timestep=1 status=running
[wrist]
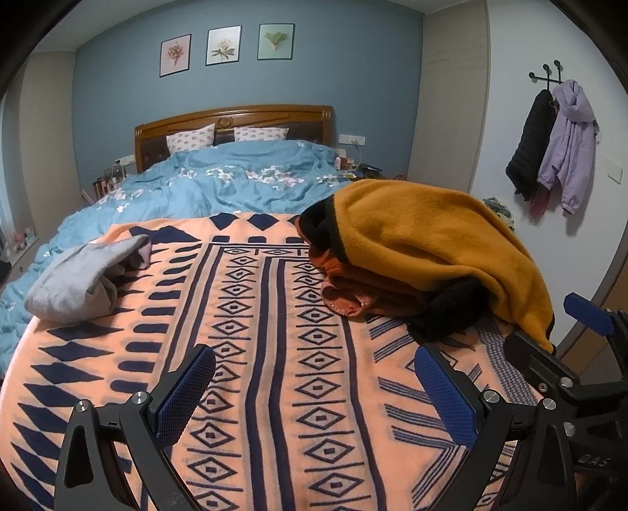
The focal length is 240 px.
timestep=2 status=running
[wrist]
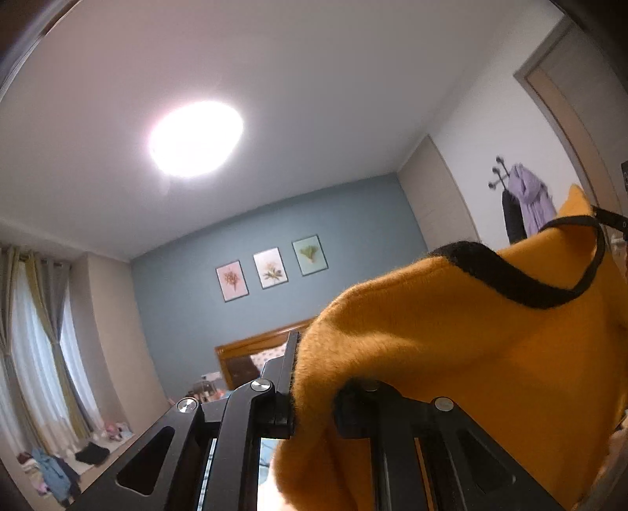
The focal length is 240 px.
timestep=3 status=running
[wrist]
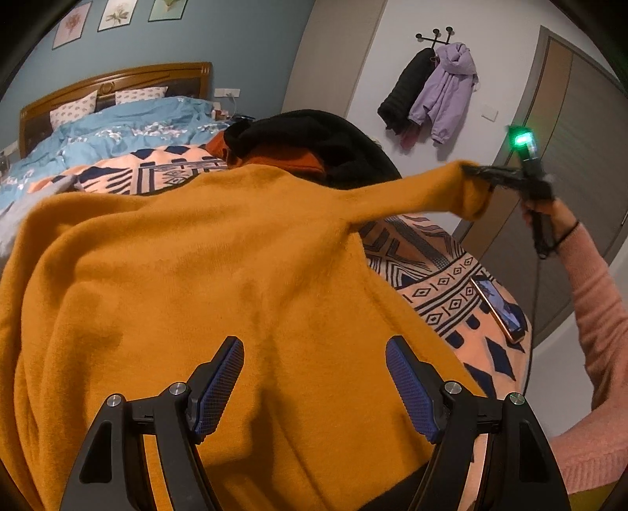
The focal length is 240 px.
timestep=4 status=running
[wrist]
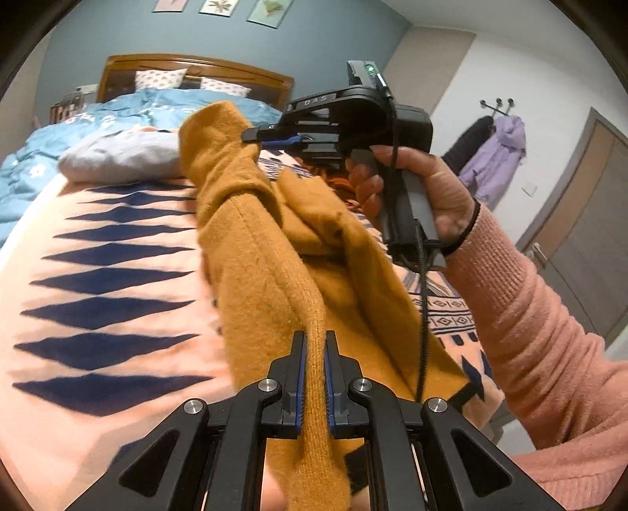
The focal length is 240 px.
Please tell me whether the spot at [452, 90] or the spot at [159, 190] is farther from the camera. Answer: the spot at [452, 90]
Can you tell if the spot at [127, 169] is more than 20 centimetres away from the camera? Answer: yes
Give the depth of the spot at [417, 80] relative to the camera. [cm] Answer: 156.8 centimetres
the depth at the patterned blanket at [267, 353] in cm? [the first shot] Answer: 24.2 centimetres
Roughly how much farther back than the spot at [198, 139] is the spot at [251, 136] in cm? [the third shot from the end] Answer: 22.7 centimetres
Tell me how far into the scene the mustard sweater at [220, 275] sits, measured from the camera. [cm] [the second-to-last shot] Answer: 20.8 centimetres
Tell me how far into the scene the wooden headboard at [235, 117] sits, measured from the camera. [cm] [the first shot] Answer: 162.5 centimetres
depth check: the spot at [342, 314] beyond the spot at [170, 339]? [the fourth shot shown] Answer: yes
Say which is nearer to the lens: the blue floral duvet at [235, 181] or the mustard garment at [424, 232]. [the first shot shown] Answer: the mustard garment
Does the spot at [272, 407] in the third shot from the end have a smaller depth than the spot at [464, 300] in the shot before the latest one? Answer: yes
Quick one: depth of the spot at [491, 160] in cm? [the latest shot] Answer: 109.3 centimetres
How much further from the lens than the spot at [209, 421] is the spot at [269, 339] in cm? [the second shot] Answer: 236.8 centimetres
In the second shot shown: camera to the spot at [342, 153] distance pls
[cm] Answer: 225.8 centimetres
